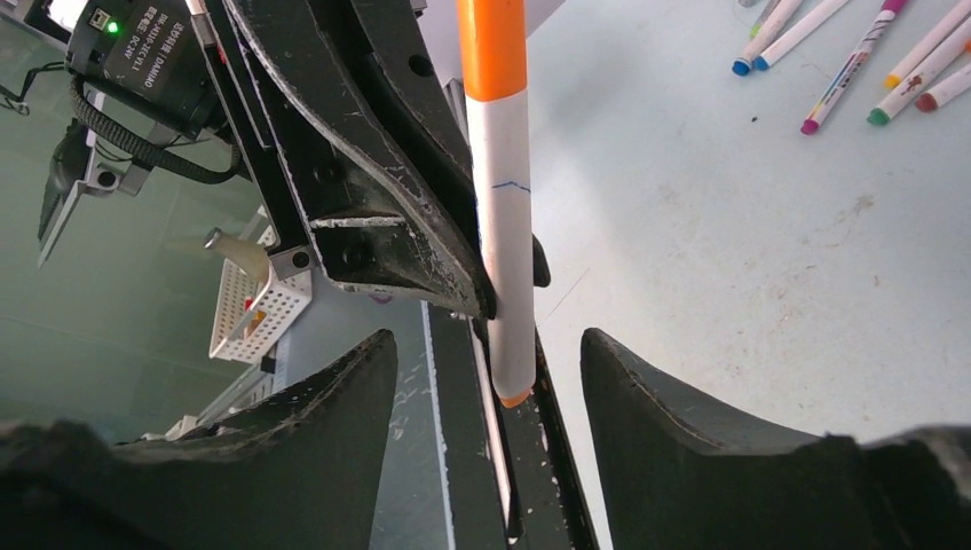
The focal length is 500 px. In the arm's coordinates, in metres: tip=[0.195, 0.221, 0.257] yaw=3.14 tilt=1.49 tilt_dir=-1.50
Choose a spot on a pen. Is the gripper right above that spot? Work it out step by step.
Pen: pixel (844, 79)
Spot straight below the gripper: (487, 334)
Offset right in the image ≈ 0.136 m
Offset up in the image ≈ 0.246 m
Image right, in the arm's axes = (cos(yaw), sin(yaw)) = (cos(3.14), sin(3.14)) = (-1.000, 0.002)
Image up, in the arm's axes = (-sin(yaw), cos(yaw)) = (-0.002, -1.000)
Move = offset right * image right + offset up * image up = 0.136 * (-1.000, 0.002) + 0.246 * (-0.002, -1.000) = (-0.136, -0.246) m
Goal = tip + move = (0.195, 0.221) + (-0.136, -0.246) = (0.059, -0.025) m
Distance to move = sqrt((-0.136)^2 + (-0.246)^2) = 0.281 m
Lined up (within 0.02 m)? 0.281 >= 0.02, so no
